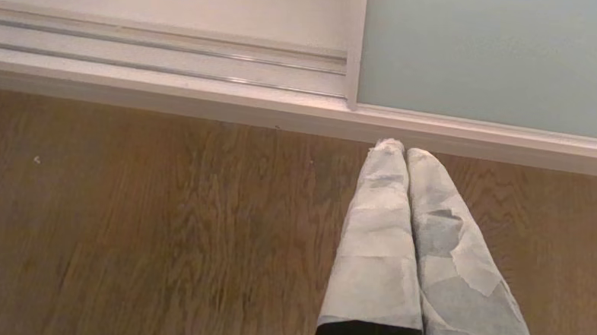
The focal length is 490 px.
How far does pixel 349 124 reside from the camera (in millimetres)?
717

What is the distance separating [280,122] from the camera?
29.68 inches

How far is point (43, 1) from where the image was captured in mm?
781

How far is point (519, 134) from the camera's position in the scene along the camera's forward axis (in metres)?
0.658

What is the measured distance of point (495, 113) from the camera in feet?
2.082

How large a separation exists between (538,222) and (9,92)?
0.828m

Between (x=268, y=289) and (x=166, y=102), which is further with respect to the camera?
(x=166, y=102)

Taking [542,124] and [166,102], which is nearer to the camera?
[542,124]

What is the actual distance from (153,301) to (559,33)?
0.593 m

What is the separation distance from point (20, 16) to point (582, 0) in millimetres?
756

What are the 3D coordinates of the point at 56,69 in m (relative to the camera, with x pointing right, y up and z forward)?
(-0.342, 0.139, 0.747)

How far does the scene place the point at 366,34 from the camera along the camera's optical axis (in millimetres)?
553

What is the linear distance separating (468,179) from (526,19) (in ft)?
0.955

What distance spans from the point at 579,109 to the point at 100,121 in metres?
0.683

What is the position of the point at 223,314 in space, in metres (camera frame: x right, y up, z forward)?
(-0.099, -0.195, 0.658)

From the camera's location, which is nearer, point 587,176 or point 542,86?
point 542,86

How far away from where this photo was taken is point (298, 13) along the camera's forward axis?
0.758m

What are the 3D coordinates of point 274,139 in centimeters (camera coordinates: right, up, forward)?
(-3.4, 4.2, 76.0)

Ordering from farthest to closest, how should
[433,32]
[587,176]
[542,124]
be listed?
[587,176]
[542,124]
[433,32]

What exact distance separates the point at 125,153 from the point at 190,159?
9.6cm

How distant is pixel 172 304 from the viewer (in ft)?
2.186

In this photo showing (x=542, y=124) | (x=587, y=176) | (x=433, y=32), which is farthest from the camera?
(x=587, y=176)

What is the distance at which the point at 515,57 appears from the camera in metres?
0.534
